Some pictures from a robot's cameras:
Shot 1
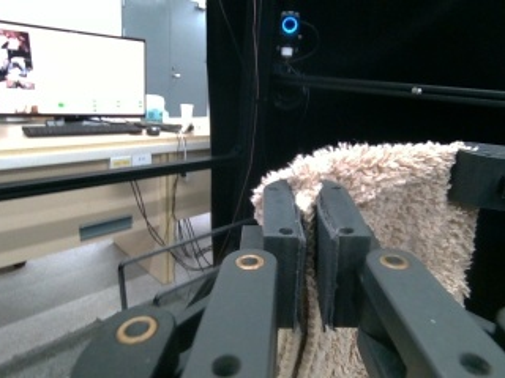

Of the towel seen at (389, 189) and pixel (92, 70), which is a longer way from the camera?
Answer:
pixel (92, 70)
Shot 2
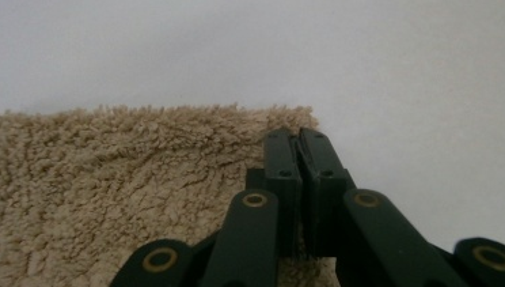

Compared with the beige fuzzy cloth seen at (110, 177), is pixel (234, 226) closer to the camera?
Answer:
yes
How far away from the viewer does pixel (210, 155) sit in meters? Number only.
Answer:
0.10
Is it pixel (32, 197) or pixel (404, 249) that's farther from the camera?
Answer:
pixel (32, 197)
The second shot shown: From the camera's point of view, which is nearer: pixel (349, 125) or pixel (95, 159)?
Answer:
pixel (95, 159)
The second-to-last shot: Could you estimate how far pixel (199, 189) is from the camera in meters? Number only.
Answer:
1.70
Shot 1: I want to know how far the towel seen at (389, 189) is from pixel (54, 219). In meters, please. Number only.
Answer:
1.40
